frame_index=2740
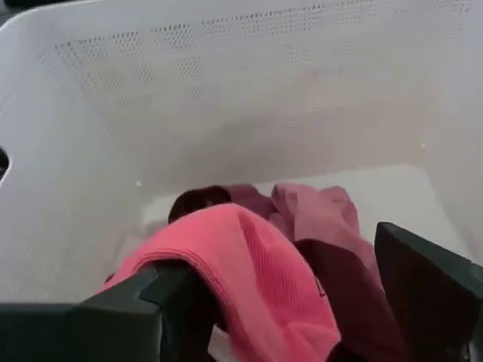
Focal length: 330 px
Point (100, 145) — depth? Around 29.4 cm
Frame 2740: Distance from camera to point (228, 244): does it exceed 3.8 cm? Yes
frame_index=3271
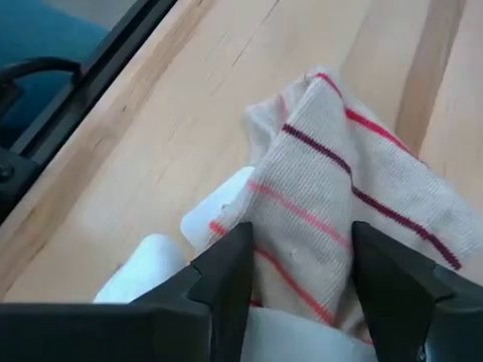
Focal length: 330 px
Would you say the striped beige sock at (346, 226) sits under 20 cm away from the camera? Yes
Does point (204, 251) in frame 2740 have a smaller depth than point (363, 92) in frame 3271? Yes
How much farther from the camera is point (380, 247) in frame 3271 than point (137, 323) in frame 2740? 2.9 cm
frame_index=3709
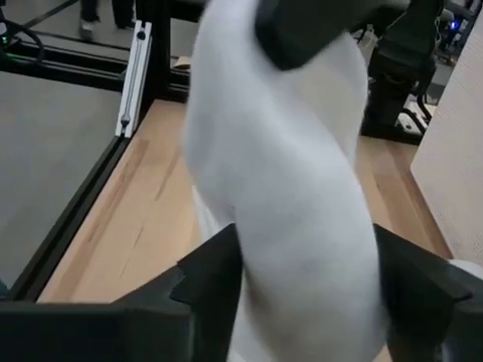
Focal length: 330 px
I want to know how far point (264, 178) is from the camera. Around 7.0 cm
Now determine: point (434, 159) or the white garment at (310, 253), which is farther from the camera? Point (434, 159)
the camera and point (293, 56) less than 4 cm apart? No
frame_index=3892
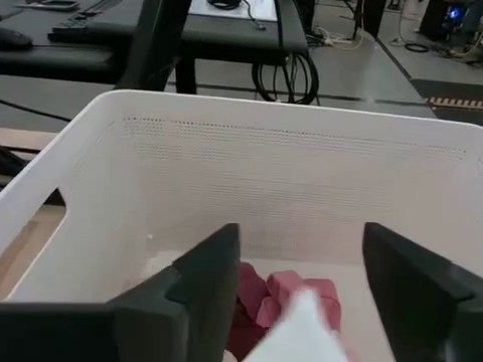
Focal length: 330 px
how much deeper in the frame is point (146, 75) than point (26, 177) Around 17.7 cm
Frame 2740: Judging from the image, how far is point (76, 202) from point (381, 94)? Around 26.2 cm
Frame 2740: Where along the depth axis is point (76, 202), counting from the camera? Around 27.2 cm
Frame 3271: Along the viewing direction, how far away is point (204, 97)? Around 14.9 cm
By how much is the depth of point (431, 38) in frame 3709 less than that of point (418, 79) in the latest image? 259.9 cm
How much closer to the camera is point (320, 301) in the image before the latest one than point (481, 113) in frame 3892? 245.0 cm
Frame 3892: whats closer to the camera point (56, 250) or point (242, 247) Point (56, 250)
